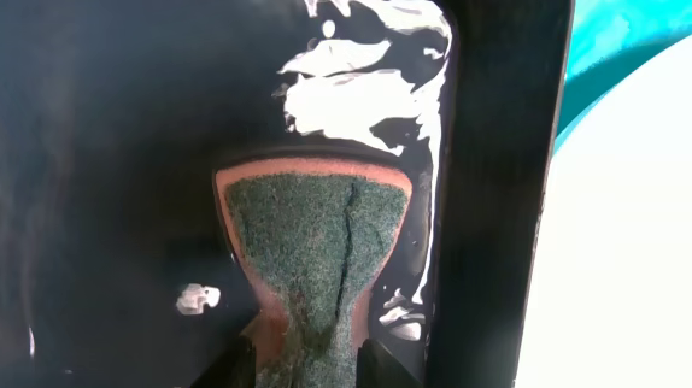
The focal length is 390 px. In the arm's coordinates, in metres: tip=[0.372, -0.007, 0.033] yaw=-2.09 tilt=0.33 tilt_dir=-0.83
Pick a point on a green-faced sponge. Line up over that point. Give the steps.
Green-faced sponge: pixel (312, 254)
Where the gripper would land: (304, 356)
Error right in the image ≈ 0.001 m
Error up in the image ≈ 0.026 m
Image right, in the arm's axes = (cos(yaw), sin(yaw)) = (cos(-2.09), sin(-2.09)) = (-0.496, -0.868)
Image up, in the arm's axes = (-sin(yaw), cos(yaw)) = (0.868, -0.496)
Move = error right * image right + error up * image up = 0.001 * (-0.496, -0.868) + 0.026 * (0.868, -0.496) = (0.022, -0.014) m
Goal = tip + move = (0.372, -0.007) + (0.022, -0.014) = (0.394, -0.021) m
Distance to move = sqrt(0.022^2 + (-0.014)^2) = 0.026 m
Lined up before moving (within 0.02 m)? 0.026 >= 0.02, so no
